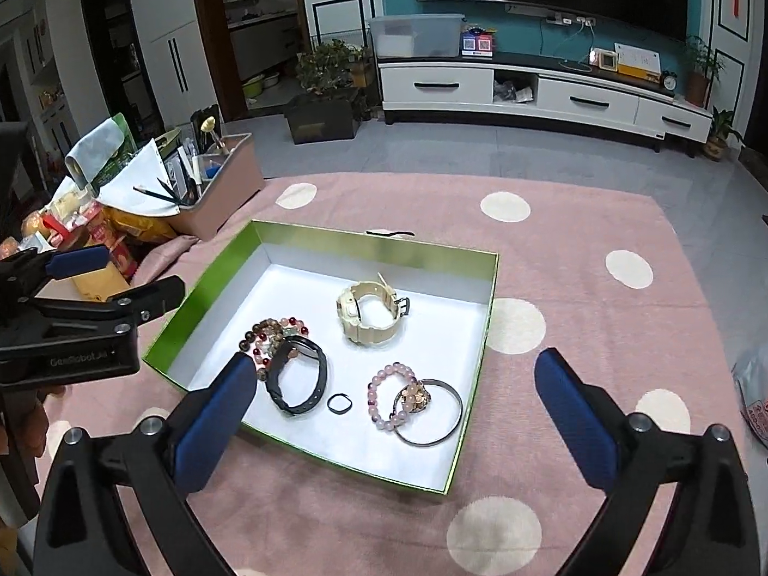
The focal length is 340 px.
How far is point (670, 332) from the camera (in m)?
0.276
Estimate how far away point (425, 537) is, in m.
0.183
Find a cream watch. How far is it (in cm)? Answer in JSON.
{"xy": [355, 330], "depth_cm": 29.7}
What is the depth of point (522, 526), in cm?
17.9
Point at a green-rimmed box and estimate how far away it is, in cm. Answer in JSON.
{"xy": [276, 271], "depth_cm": 39.8}
